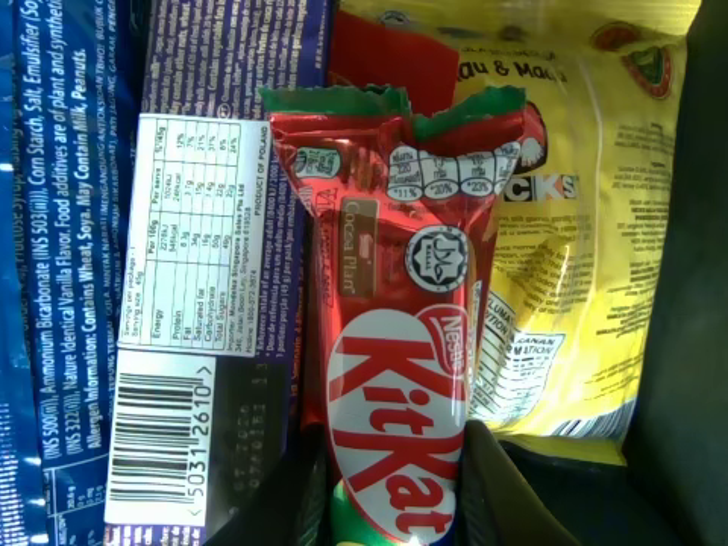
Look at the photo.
So how far is pixel (x=135, y=310) from pixel (x=317, y=439)? Give it in m. Answer: 0.036
Can you tell me which is farther away, pixel (x=630, y=354) or pixel (x=317, y=439)? Answer: pixel (x=630, y=354)
Does pixel (x=135, y=310) appear closer to the camera than pixel (x=599, y=109) in this picture? Answer yes or no. Answer: Yes
Measure how far pixel (x=630, y=354) and pixel (x=599, y=109) are from each other. Give it in m. Answer: 0.069
